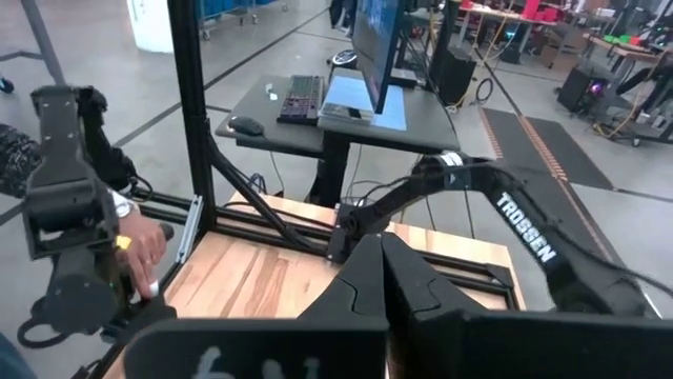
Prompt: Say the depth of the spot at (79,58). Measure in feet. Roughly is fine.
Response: 13

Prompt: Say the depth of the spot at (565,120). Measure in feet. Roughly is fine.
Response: 15

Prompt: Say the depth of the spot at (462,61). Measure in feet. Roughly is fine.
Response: 11

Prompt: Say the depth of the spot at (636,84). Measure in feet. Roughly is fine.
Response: 14

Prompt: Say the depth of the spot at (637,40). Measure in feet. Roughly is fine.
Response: 14

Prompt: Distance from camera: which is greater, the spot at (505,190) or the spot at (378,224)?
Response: spot at (378,224)

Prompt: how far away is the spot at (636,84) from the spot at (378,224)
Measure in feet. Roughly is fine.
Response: 18

